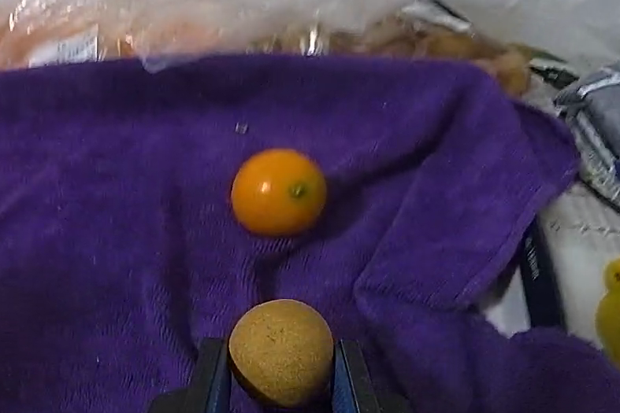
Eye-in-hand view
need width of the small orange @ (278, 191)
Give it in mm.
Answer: 34 millimeters or so.
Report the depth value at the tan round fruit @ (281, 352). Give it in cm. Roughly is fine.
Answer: Roughly 11 centimeters.
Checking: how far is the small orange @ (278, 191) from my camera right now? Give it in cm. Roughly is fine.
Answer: The camera is 16 centimeters from the small orange @ (278, 191).
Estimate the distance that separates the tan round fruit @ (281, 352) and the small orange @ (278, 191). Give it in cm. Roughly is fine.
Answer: Roughly 7 centimeters.
